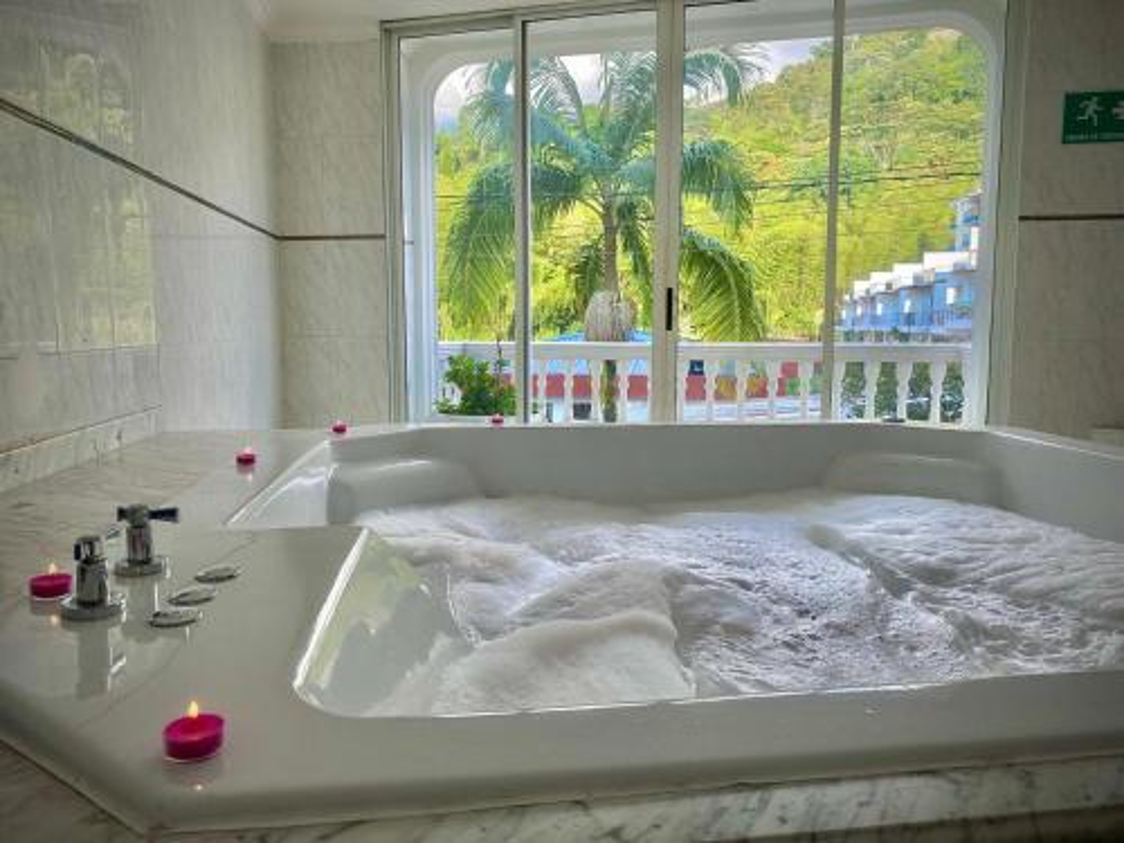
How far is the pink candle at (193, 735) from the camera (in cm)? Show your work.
Edge pixels: (162, 732), (225, 732)
Actual size ≈ 4.2 cm
Size in the image = 225 - 162 = 63 px
Focal length ≈ 840 px
Depth = focal length × actual size / size in the image = 840 × 4.2 / 63 = 56.0 cm
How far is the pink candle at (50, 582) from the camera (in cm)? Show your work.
Edge pixels: (28, 582), (72, 582)
Actual size ≈ 4.4 cm
Size in the image = 72 - 28 = 44 px
Depth = focal length × actual size / size in the image = 840 × 4.4 / 44 = 84.0 cm
